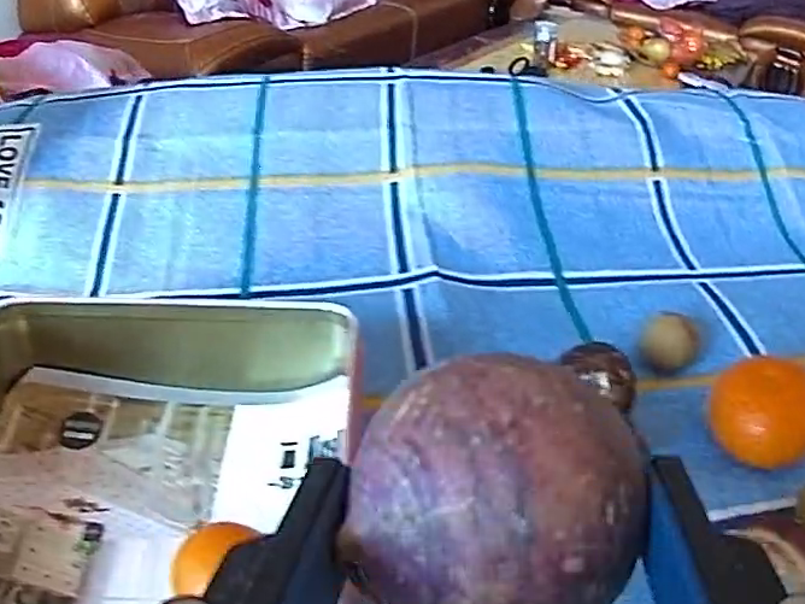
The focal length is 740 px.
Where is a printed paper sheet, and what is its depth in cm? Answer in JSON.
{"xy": [119, 502], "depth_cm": 22.6}
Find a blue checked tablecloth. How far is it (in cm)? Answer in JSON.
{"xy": [758, 212], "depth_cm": 43.8}
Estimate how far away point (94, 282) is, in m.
0.33
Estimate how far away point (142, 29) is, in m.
1.89
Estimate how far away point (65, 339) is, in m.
0.26
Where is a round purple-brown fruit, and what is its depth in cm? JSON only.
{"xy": [499, 508], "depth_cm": 9.7}
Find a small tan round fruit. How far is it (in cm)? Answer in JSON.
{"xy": [670, 341], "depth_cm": 31.2}
